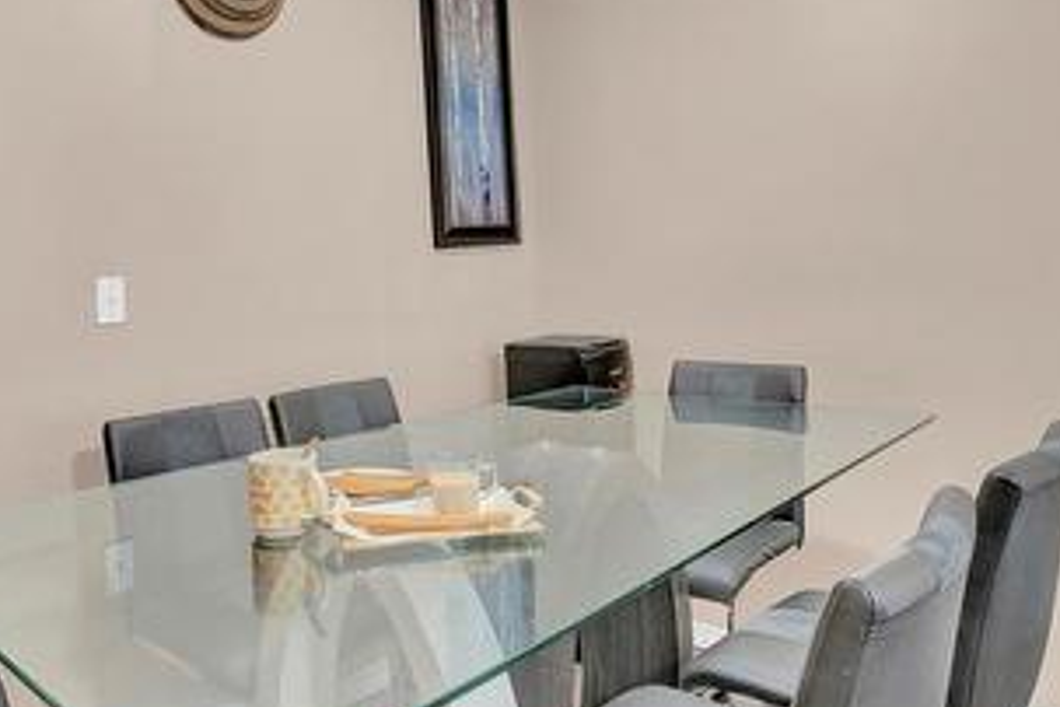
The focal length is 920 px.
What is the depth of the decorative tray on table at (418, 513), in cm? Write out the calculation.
Edges: (323, 509), (541, 509)
Actual span ~ 35.3 cm
Apparent span = 541 - 323 = 218 px
Depth = focal length * actual span / apparent span = 920 * 35.3 / 218 = 149.0 cm
